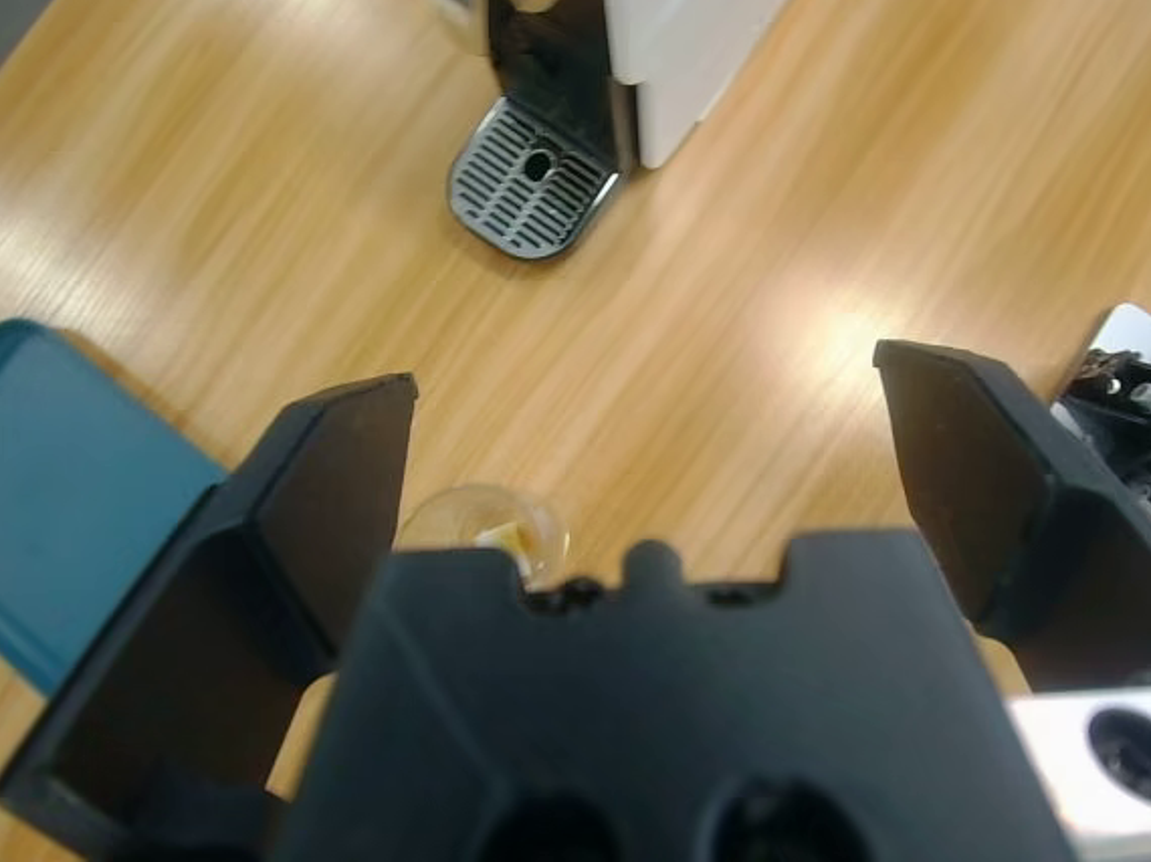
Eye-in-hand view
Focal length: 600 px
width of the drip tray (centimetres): 8
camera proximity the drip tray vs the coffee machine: coffee machine
